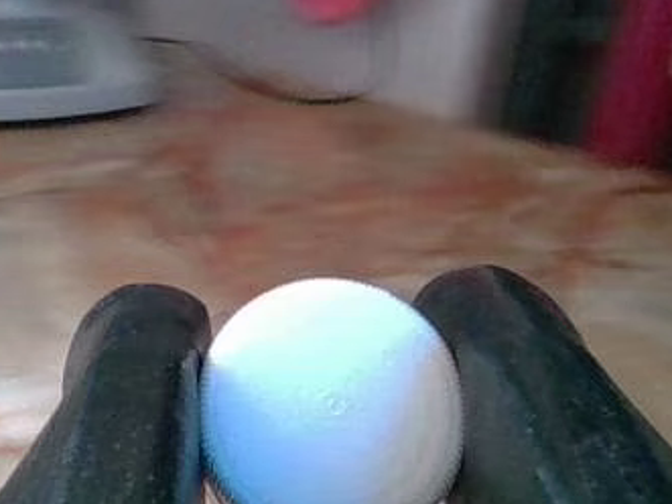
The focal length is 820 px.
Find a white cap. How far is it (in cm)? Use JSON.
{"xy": [327, 389], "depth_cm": 8.1}
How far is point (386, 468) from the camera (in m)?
0.08
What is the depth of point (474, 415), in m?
0.08
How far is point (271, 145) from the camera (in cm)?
73.8
